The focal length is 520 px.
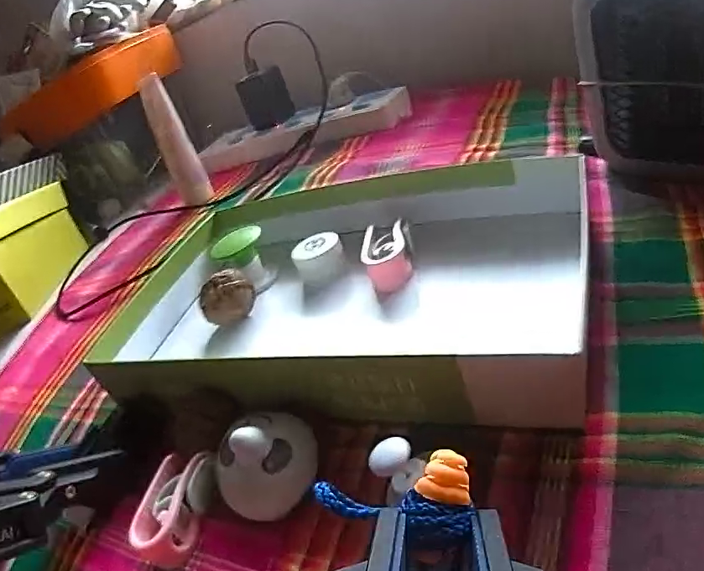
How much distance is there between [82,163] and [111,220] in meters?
0.099

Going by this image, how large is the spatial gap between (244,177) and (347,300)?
0.317 m

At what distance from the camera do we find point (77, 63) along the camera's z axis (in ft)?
1.768

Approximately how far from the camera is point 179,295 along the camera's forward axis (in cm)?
31.5

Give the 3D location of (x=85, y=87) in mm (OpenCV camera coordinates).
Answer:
(-337, -262, 555)

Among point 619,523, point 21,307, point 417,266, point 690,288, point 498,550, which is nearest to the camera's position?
point 498,550

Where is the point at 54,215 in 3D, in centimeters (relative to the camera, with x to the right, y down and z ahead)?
(-35.4, -10.0, 54.3)

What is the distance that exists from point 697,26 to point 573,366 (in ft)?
0.680

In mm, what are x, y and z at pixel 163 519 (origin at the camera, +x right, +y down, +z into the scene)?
(-73, 82, 168)

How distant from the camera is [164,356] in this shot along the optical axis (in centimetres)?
28.8

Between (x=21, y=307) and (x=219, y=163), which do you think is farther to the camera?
(x=219, y=163)

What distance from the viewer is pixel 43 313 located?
477 millimetres

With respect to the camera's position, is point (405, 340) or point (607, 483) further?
point (405, 340)

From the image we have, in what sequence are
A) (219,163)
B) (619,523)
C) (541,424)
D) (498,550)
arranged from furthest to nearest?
(219,163), (541,424), (619,523), (498,550)

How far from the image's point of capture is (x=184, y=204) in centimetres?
51.4

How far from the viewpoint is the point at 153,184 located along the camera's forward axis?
679mm

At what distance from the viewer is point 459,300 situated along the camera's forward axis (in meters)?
0.231

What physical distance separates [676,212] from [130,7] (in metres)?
0.652

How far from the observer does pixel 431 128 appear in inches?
18.02

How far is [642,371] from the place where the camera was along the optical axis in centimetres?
16.4

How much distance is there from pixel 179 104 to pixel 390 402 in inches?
27.26

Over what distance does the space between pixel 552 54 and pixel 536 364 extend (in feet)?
1.708

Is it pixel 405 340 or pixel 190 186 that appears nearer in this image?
pixel 405 340
